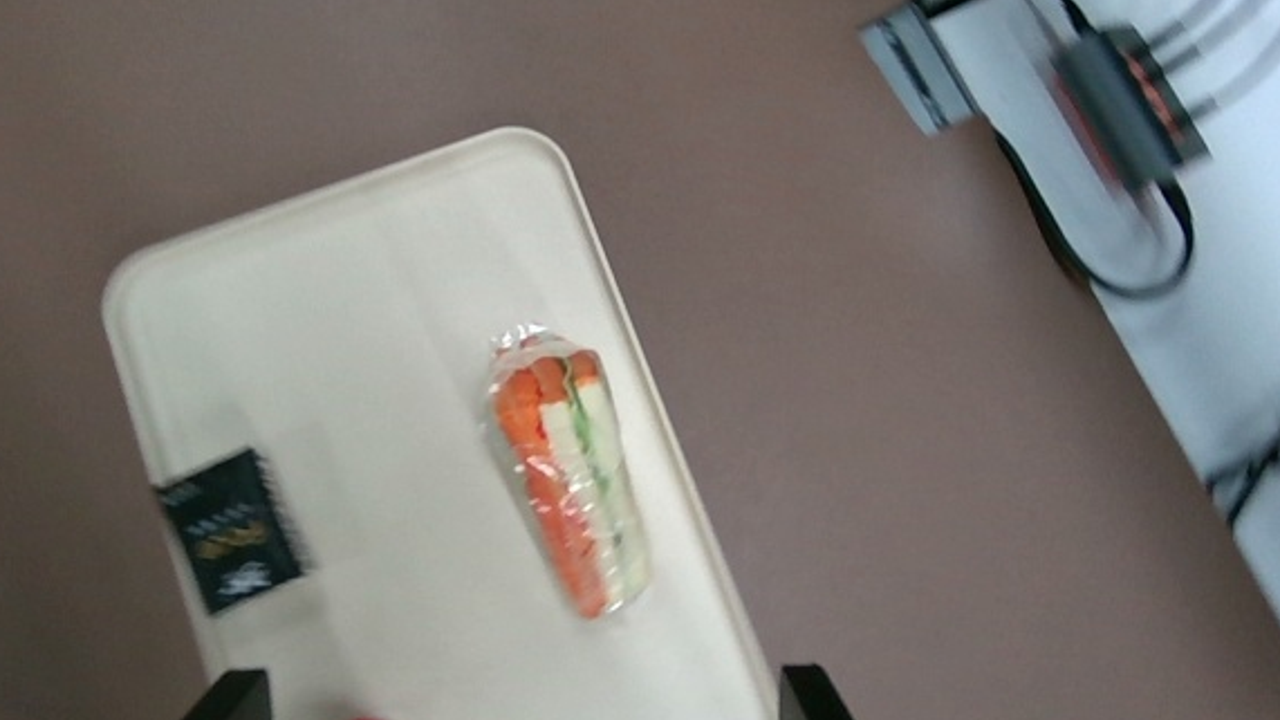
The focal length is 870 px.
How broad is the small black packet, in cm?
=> 4.8
